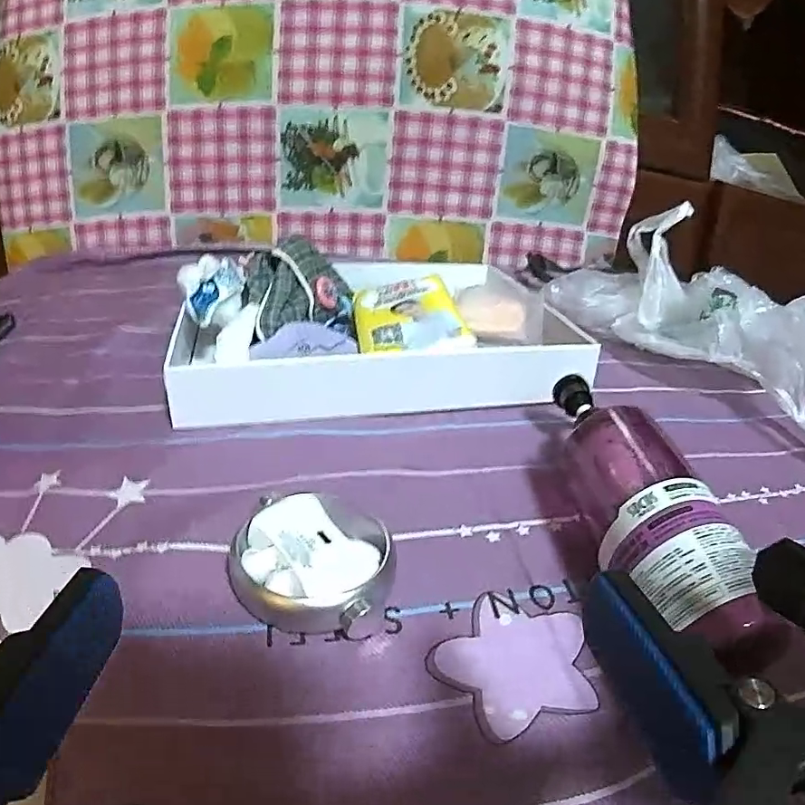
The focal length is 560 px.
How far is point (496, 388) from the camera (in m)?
0.329
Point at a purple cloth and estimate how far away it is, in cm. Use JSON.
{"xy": [325, 775], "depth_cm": 14.2}
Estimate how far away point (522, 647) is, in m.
0.185
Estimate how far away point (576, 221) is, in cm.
60.8
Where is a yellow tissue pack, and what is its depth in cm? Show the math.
Pixel: (416, 312)
Endpoints: (356, 329), (457, 310)
Apparent size = sqrt((457 - 356)^2 + (329 - 310)^2) = 103 px
Physical size: about 6.7 cm
Depth = focal length * physical size / apparent size = 560 * 6.7 / 103 = 36.4 cm
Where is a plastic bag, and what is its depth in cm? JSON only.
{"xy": [712, 317], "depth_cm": 34.0}
